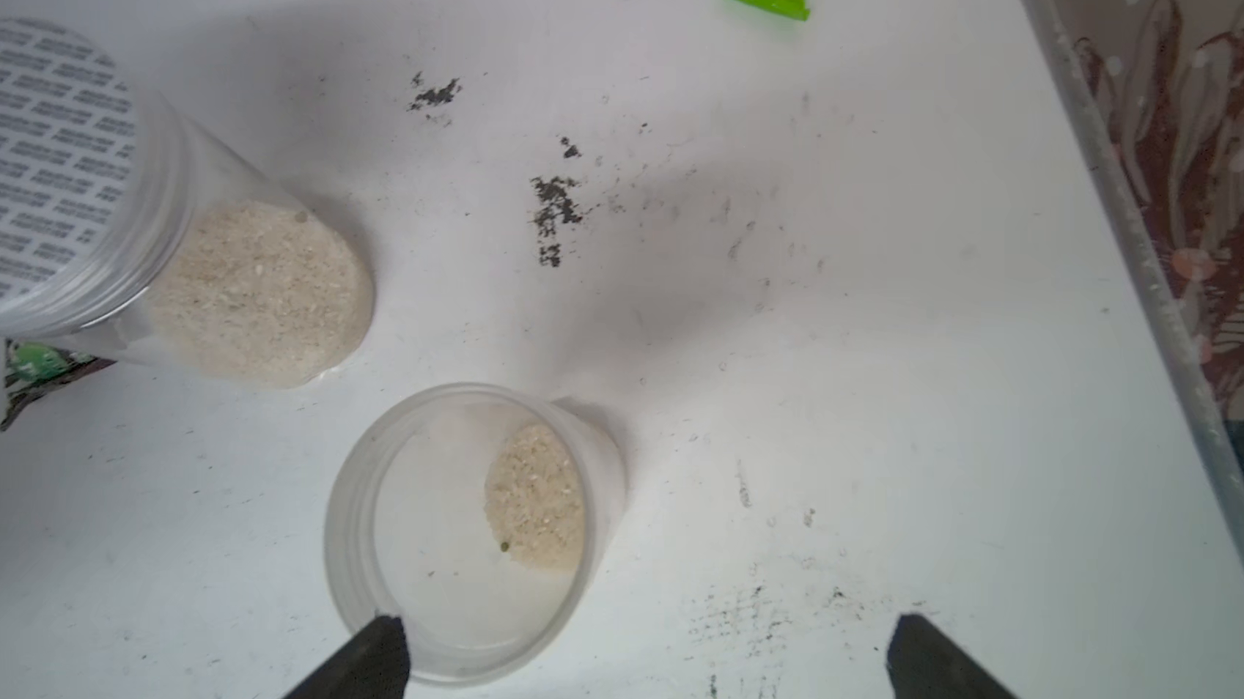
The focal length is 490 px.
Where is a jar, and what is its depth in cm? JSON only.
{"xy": [127, 245], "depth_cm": 13.2}
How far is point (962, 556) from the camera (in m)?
0.231
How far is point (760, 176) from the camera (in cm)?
26.2
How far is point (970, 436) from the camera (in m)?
0.241
